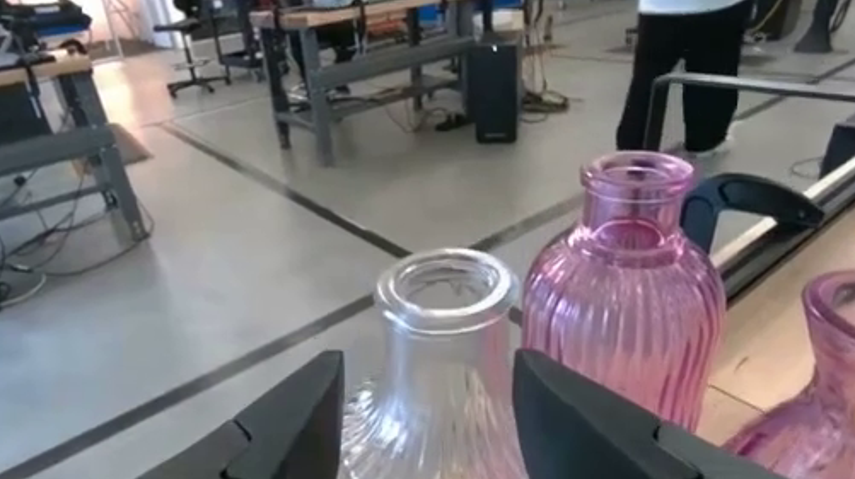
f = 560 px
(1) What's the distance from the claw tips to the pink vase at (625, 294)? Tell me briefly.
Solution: 81 millimeters from the fingertips.
